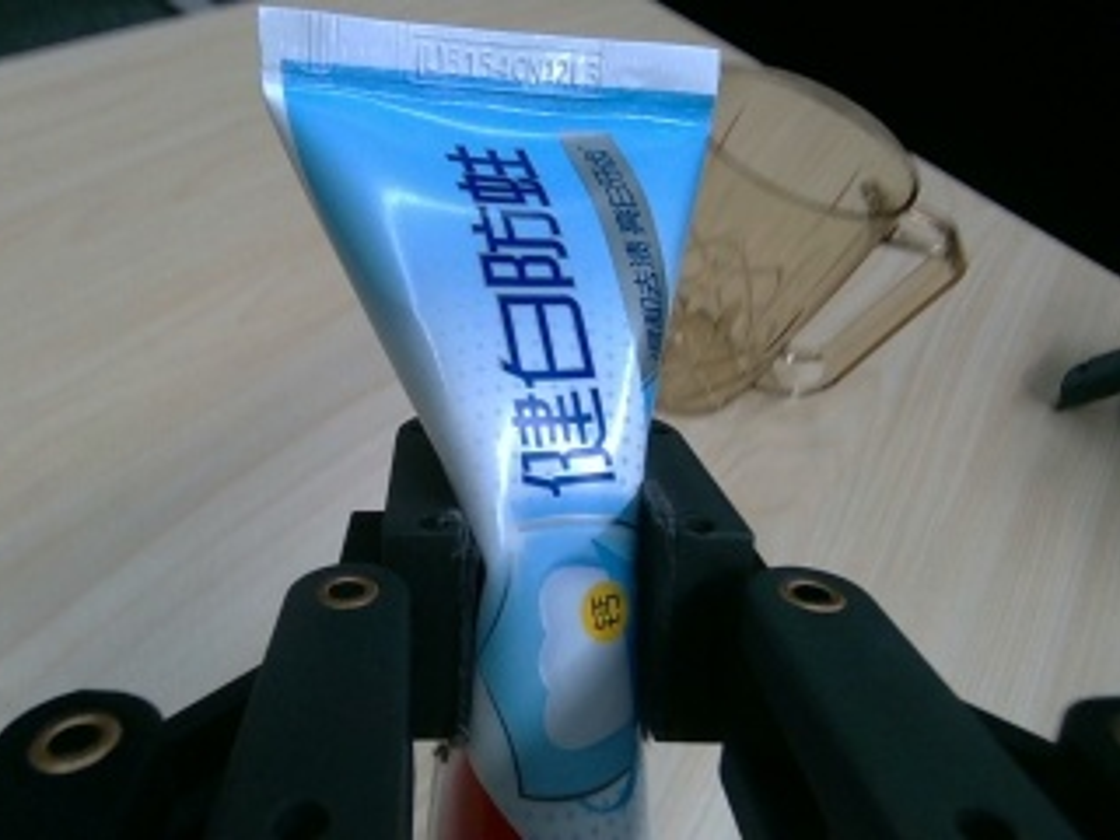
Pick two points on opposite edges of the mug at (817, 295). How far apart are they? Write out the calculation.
Physical size ≈ 10.7 cm
Edge pixels: (796, 395), (856, 111)
Size in the image = √((856 − 796)² + (395 − 111)²) = 290 px
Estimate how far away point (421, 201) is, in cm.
8.5
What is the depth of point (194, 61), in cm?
35.7
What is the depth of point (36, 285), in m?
0.260
